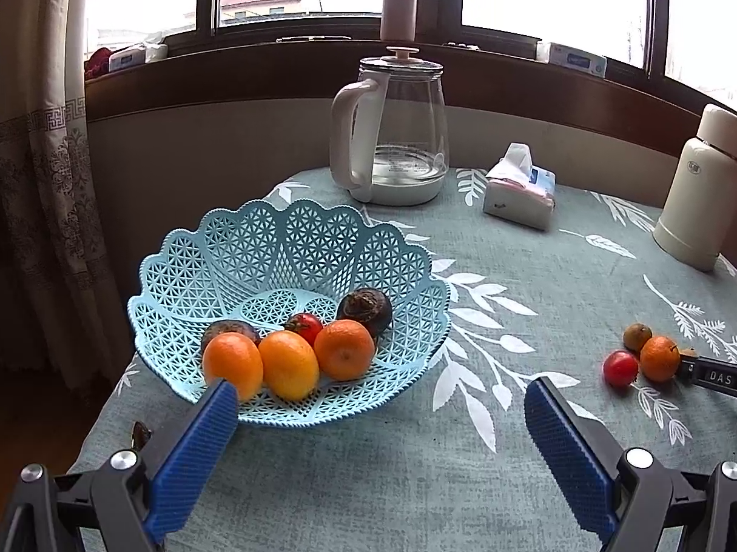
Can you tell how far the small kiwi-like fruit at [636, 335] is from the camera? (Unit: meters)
0.276 m
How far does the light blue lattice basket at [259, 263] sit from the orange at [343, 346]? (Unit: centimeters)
13.0 cm
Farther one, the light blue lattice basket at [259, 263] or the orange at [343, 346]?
the light blue lattice basket
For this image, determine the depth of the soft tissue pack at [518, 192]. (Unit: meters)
0.451 m
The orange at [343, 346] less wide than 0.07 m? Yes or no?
yes
